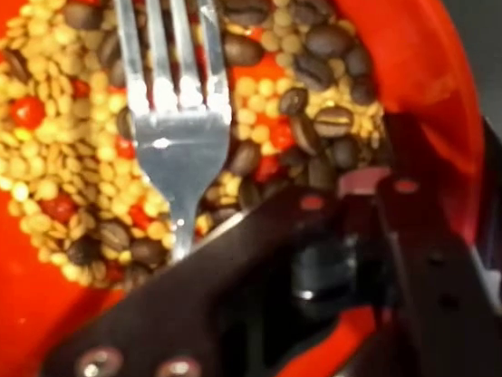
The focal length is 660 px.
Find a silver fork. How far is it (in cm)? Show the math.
Pixel: (180, 119)
Edge pixels: (127, 86), (225, 73)
Apparent size = sqrt((225 - 127)^2 + (86 - 73)^2) = 99 px
Real size ≈ 2.4 cm
Depth = focal length * real size / apparent size = 660 * 2.4 / 99 = 16.0 cm
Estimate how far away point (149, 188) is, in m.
0.175
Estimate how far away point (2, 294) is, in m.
0.164
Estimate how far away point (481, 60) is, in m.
0.189
